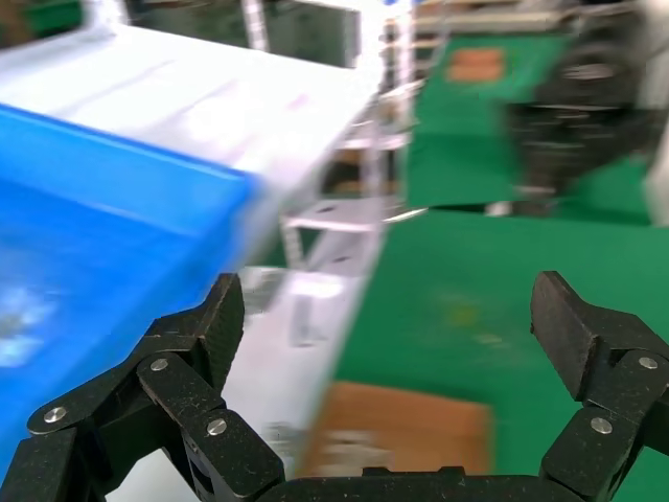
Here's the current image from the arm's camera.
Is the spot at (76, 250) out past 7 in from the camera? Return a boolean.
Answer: true
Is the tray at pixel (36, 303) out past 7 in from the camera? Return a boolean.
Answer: true
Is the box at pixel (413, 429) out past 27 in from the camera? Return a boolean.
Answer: false
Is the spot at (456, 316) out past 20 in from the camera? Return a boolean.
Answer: true
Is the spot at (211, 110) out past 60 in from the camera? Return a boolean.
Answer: false
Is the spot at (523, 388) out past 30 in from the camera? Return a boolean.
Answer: false
